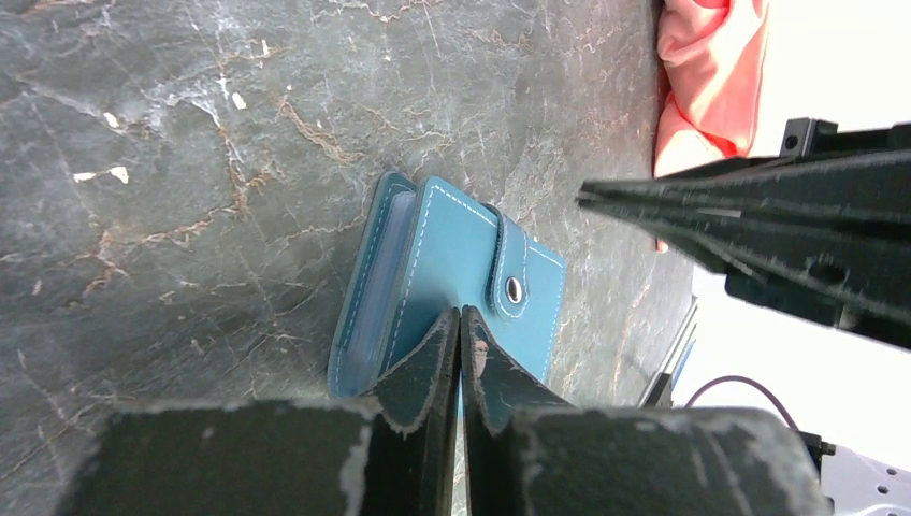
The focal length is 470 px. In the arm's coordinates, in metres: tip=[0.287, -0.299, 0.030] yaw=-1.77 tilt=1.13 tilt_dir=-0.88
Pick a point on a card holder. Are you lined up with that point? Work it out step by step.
Card holder: at (447, 257)
Spot straight below the gripper: (399, 307)
Gap right in the picture ≈ -0.005 m (measured parallel to the ground, though from here the point appears right of the landing spot)
Gap up in the picture ≈ 0.019 m
Picture right, in the arm's axes = (cos(yaw), sin(yaw)) = (cos(-1.77), sin(-1.77)) = (-0.198, -0.980)
Picture up, in the arm's axes = (-sin(yaw), cos(yaw)) = (0.980, -0.198)
Move = gap right × picture right + gap up × picture up = -0.005 × (-0.198, -0.980) + 0.019 × (0.980, -0.198) = (0.020, 0.001) m
Goal = tip + move = (0.287, -0.299) + (0.020, 0.001) = (0.307, -0.298) m
Distance to move = √(0.020² + 0.001²) = 0.02002 m
Lined up (within 0.02 m)? 0.02002 ≥ 0.02, so no
